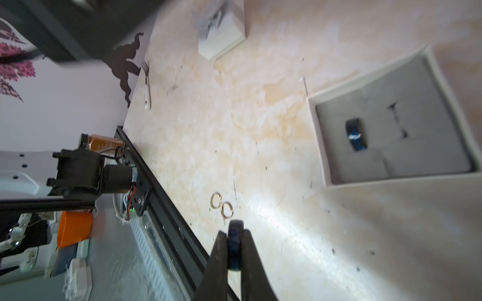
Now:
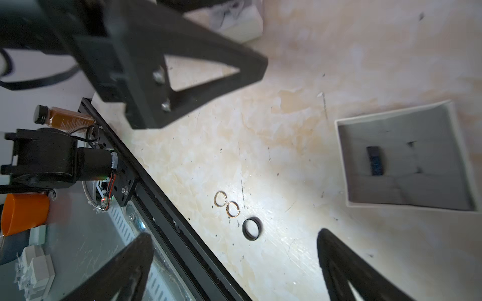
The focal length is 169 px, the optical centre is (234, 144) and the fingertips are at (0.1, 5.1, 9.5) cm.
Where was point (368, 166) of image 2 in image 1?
[348, 142]
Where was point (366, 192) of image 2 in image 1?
[349, 171]
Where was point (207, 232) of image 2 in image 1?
[205, 236]
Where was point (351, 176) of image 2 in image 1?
[331, 157]
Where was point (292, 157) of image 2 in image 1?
[278, 148]
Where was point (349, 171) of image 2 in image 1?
[328, 151]
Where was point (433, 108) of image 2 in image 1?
[412, 59]
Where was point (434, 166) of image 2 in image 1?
[420, 125]
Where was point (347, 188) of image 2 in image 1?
[325, 170]
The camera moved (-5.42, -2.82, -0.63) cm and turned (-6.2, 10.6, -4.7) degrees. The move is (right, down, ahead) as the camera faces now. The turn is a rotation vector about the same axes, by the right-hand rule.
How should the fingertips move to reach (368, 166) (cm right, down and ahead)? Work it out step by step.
Same point in image 1: (348, 142)
Lens distortion: small
Without the rotation = (348, 142) rotated by (6.2, -10.6, 4.7) degrees = (308, 132)
Shift in x = 308 - 368 = -60 px
Pixels from centre = 308 - 234 = 74 px
Depth = (focal length * move right - pixels from centre * move ahead) / shift = (169 * (-5.42) - 74 * (-0.63)) / (-60) = (-915.98 - (-46.62)) / (-60) = -869.36 / (-60) = 14.5 cm
Right of the camera = (x - centre x) * depth / focal length = (368 - 234) * 14.5 / 169 = 11.5 cm
Down from the camera = (y - centre y) * depth / focal length = (166 - 144) * 14.5 / 169 = 1.9 cm
Offset = (right, down, depth) - fingertips = (11.5, 1.9, 14.5) - (0.1, 5.1, 9.5) = (11.4, -3.2, 5.0) cm
Between the fingers? no
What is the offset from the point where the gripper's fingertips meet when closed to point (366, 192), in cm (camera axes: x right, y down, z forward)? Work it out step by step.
Same point in image 1: (349, 171)
Lens distortion: small
Without the rotation = (349, 171) rotated by (6.2, -10.6, 4.7) degrees = (305, 158)
Shift in x = 305 - 366 = -61 px
Pixels from centre = 305 - 234 = 71 px
Depth = (focal length * move right - pixels from centre * move ahead) / shift = (169 * (-5.42) - 71 * (-0.63)) / (-61) = (-915.98 - (-44.73)) / (-61) = -871.25 / (-61) = 14.3 cm
Right of the camera ~ 11.2 cm
Down from the camera ~ 3.8 cm
Offset = (right, down, depth) - fingertips = (11.2, 3.8, 14.3) - (0.1, 5.1, 9.5) = (11.1, -1.3, 4.8) cm
Between the fingers? no
